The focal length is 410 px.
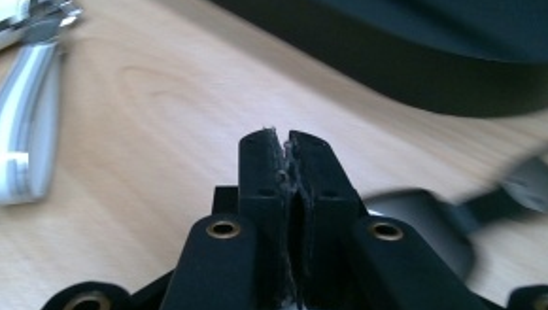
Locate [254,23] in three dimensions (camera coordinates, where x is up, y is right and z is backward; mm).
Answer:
(59, -9, -185)

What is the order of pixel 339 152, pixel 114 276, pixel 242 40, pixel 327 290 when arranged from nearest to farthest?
pixel 327 290
pixel 114 276
pixel 339 152
pixel 242 40

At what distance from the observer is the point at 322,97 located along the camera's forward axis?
0.166 metres

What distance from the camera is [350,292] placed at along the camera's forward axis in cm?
7.6

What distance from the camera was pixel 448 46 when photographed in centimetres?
18.0

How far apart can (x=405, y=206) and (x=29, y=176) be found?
11.5cm

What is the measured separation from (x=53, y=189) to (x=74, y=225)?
1.7 cm

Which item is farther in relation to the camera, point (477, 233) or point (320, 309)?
point (477, 233)

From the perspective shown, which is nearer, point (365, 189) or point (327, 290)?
point (327, 290)

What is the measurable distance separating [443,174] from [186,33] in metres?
0.123

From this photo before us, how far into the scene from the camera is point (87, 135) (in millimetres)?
153

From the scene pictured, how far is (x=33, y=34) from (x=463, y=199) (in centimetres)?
17.9

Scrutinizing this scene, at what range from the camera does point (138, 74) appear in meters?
0.170

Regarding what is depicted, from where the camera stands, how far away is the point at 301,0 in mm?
159

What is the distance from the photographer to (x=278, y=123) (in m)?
0.158

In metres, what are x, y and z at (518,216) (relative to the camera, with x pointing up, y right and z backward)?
(-0.019, 0.077, -0.134)

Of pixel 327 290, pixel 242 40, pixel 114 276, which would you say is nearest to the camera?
pixel 327 290

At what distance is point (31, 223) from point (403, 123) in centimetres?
13.8

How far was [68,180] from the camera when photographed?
0.467 feet

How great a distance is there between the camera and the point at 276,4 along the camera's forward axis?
16.9 cm

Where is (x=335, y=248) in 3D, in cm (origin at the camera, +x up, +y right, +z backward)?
(-1.7, 1.1, -7.8)

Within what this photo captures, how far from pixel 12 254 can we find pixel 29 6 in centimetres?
11.3

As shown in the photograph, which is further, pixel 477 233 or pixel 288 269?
pixel 477 233
